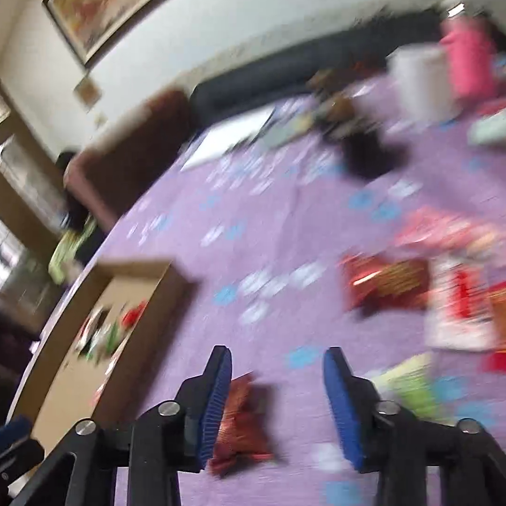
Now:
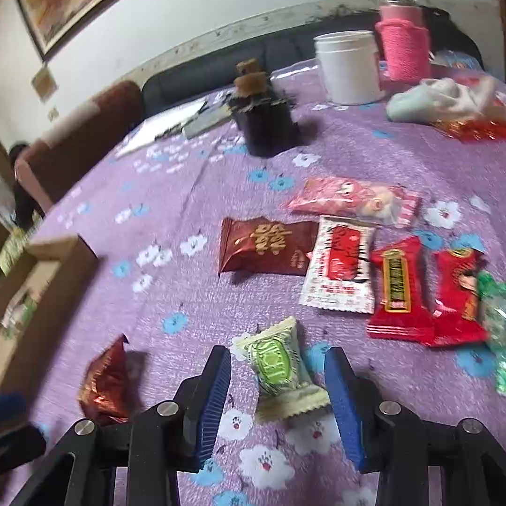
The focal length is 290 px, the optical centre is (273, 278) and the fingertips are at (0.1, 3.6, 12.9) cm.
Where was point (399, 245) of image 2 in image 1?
out of view
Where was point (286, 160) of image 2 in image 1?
[383, 188]
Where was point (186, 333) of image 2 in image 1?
[315, 368]
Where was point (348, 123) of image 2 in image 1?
[436, 149]
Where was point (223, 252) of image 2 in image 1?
[350, 287]
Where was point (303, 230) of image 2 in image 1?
[422, 267]
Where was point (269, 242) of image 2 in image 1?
[400, 281]
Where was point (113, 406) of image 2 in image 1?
[252, 444]
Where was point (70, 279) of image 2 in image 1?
[166, 303]
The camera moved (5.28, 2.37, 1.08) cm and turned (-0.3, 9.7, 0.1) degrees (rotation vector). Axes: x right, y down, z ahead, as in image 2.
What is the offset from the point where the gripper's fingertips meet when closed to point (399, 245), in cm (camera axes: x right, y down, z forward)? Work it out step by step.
Same point in image 1: out of view, so can't triangulate
Estimated depth ≈ 16.0 cm
Right of the camera ≈ 7.5 cm
Down from the camera ≈ -2.0 cm
From the fingertips = (right, down, depth) − fingertips = (7.5, -2.0, 16.0) − (0.1, 3.6, 12.9) = (7.4, -5.6, 3.1) cm
Between the fingers? no
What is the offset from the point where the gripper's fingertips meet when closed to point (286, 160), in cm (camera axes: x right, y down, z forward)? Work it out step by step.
Same point in image 1: (383, 188)
Lens distortion: too large to triangulate
Estimated depth ≈ 27.0 cm
Right of the camera ≈ 1.3 cm
Down from the camera ≈ -11.8 cm
From the fingertips = (right, down, depth) − fingertips = (1.3, -11.8, 27.0) − (0.1, 3.6, 12.9) = (1.2, -15.4, 14.1) cm
Between the fingers? no
